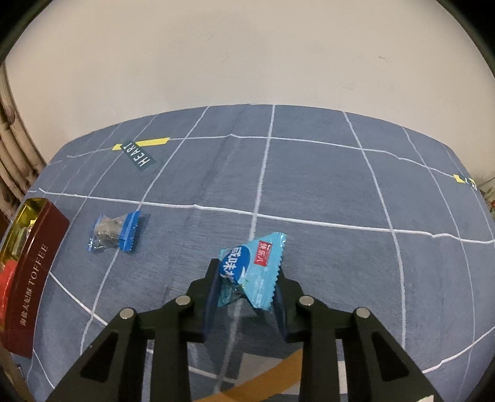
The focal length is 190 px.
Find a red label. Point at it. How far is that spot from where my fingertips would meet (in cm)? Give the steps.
Where the fingertips would meet: pixel (245, 266), depth: about 12.9 cm
Red label: pixel (263, 250), depth: about 10.2 cm
Ahead = object depth - fingertip depth = 10.2 - 12.9 = -2.7 cm
Right of the fingertips: about 1.0 cm
Down from the fingertips: about -1.7 cm
Straight-line distance = sqrt(ahead^2 + right^2 + down^2) = sqrt((-2.7)^2 + 1.0^2 + (-1.7)^2) = 3.3 cm
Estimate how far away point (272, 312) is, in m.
0.11
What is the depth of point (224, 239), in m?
0.15
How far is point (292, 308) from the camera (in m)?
0.07
